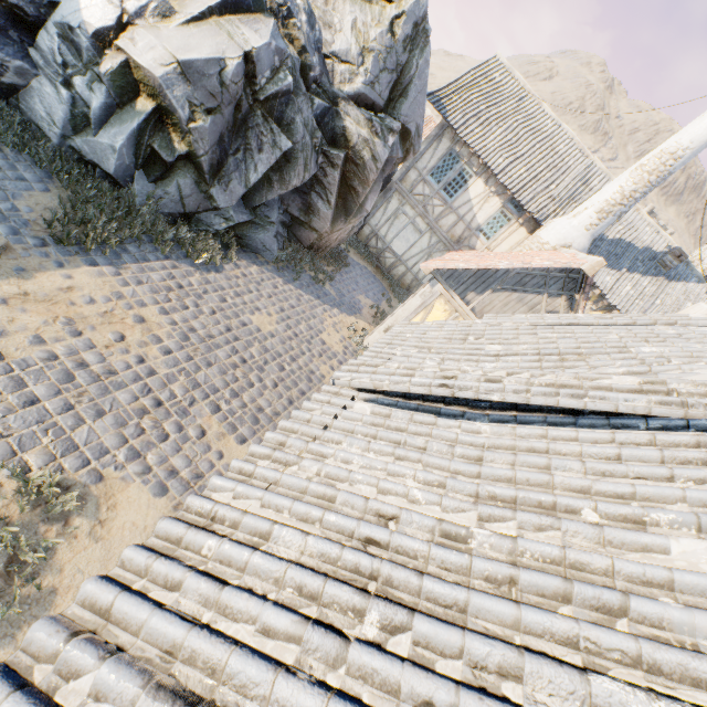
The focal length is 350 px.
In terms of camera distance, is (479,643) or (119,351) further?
(119,351)

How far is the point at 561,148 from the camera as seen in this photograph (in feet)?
46.6

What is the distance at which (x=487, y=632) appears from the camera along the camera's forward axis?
4.59ft

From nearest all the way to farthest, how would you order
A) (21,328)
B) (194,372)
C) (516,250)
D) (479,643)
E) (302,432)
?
1. (479,643)
2. (302,432)
3. (21,328)
4. (194,372)
5. (516,250)

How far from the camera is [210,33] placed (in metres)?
7.18

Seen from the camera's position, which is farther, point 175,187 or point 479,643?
point 175,187

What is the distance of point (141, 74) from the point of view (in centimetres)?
693

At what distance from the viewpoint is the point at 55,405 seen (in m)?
4.50

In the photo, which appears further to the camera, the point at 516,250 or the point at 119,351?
the point at 516,250

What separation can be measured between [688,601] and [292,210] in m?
11.0

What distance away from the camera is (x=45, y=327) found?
4984 mm

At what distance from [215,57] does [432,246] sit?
33.7ft

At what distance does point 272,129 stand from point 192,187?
233cm

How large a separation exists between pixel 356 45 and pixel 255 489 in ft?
36.8

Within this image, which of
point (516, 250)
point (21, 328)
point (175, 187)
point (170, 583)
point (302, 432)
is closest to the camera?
point (170, 583)

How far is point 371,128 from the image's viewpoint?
1011 centimetres

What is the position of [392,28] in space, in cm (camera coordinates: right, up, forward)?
(104, 866, 941)

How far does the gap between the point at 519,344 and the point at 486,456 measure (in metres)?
2.36

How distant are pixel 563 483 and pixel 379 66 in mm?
11248

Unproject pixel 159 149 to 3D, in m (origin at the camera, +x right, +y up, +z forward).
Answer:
(-4.14, 4.35, 7.55)

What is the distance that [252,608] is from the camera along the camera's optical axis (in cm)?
142

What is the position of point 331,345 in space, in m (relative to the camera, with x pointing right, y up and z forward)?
(-0.59, 0.23, 9.73)

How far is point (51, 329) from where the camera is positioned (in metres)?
5.02
